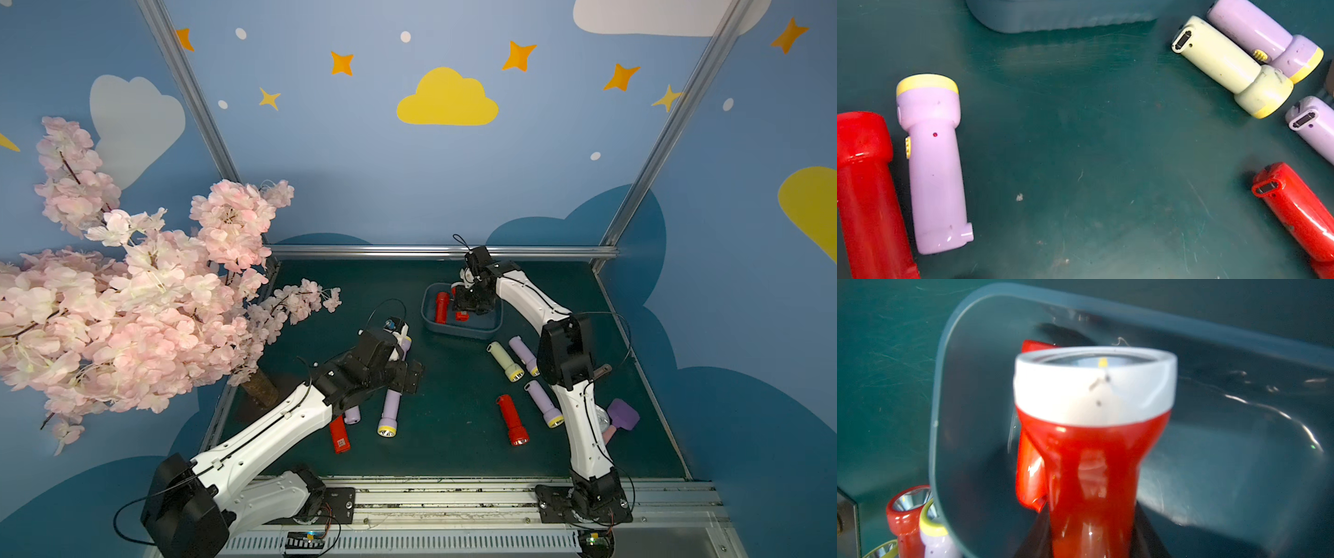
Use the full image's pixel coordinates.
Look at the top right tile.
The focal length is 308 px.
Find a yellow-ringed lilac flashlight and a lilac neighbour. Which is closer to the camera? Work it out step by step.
Yellow-ringed lilac flashlight: at (935, 167), depth ≈ 21.0 cm
Lilac neighbour: at (1260, 29), depth ≈ 32.7 cm
Compare the depths: 21.0 < 32.7
Closer to the camera: yellow-ringed lilac flashlight
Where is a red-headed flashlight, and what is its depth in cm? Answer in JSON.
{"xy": [865, 210], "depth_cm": 19.5}
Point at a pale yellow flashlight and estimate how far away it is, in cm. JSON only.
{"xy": [1227, 67], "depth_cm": 30.7}
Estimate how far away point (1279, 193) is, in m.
0.274
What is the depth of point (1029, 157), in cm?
26.4
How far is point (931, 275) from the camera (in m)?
0.225
